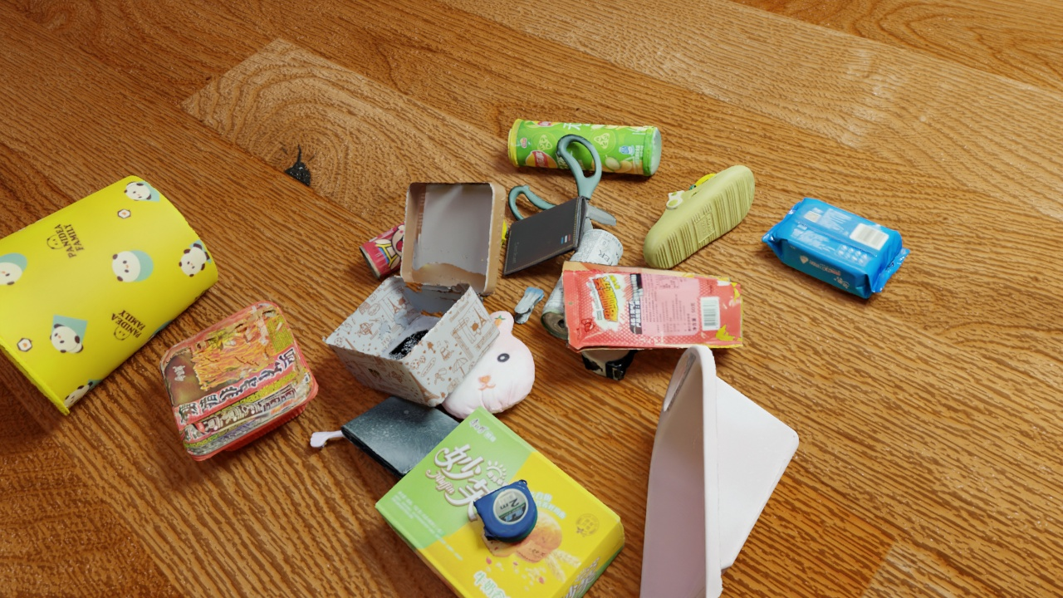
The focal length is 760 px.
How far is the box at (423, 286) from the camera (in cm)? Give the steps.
Opposite edges: (495, 183), (382, 391)
Real size across the view ≈ 28.6 cm
Apparent size = sqrt((495 - 382)^2 + (391 - 183)^2) = 237 px
Distance = focal length * real size / apparent size = 760 * 28.6 / 237 = 91.7 cm
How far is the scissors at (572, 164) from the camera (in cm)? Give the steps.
Opposite edges: (514, 216), (613, 216)
Real size across the view ≈ 13.9 cm
Apparent size = 613 - 514 = 99 px
Distance = focal length * real size / apparent size = 760 * 13.9 / 99 = 106.7 cm
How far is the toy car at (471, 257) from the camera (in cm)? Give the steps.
Opposite edges: (486, 210), (485, 295)
Real size across the view ≈ 11.6 cm
Apparent size = sqrt((486 - 485)^2 + (295 - 210)^2) = 85 px
Distance = focal length * real size / apparent size = 760 * 11.6 / 85 = 103.7 cm
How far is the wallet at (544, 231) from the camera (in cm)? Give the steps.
Opposite edges: (503, 274), (585, 199)
Real size across the view ≈ 15.0 cm
Apparent size = sqrt((585 - 503)^2 + (274 - 199)^2) = 111 px
Distance = focal length * real size / apparent size = 760 * 15.0 / 111 = 102.7 cm
